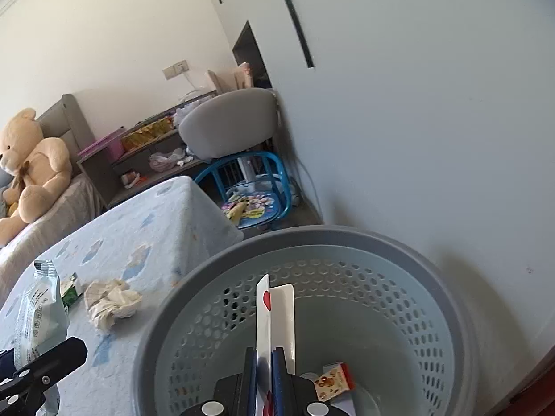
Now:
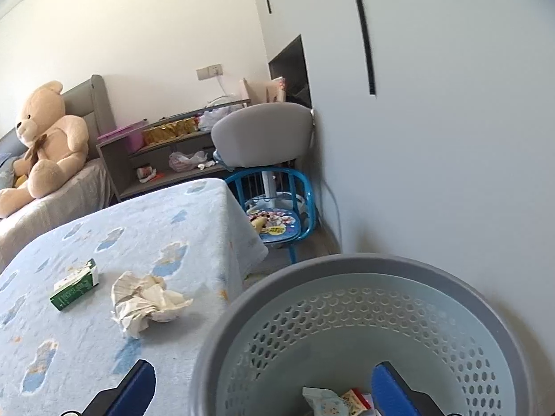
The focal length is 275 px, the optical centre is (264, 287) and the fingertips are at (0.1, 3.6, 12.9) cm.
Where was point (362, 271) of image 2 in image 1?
[293, 245]
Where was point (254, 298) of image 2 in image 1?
[187, 285]
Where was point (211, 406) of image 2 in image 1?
[146, 381]
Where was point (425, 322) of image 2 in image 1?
[368, 286]
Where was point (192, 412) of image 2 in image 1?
[132, 387]
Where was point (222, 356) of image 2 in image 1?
[161, 339]
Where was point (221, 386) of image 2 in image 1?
[161, 364]
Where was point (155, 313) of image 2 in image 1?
[115, 311]
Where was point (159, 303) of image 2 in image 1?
[120, 302]
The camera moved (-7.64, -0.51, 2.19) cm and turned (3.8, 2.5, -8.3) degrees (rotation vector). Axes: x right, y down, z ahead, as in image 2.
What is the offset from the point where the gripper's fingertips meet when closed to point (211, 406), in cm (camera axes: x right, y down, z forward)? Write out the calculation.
Same point in image 1: (146, 381)
Lens distortion: too large to triangulate
Depth: about 15.9 cm
Right of the camera: about -3.3 cm
Down from the camera: about 7.5 cm
Offset = (right, down, depth) - fingertips = (-3.3, 7.5, 15.9) - (0.1, 3.6, 12.9) = (-3.4, 3.9, 3.0) cm
Is that point where the fingertips would close? no
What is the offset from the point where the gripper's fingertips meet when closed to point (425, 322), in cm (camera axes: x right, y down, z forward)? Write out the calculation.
Same point in image 1: (368, 286)
Lens distortion: too large to triangulate
Depth: about 25.2 cm
Right of the camera: about 17.0 cm
Down from the camera: about 3.7 cm
Offset = (right, down, depth) - fingertips = (17.0, 3.7, 25.2) - (0.1, 3.6, 12.9) = (16.9, 0.1, 12.3) cm
Is that point where the fingertips would close? no
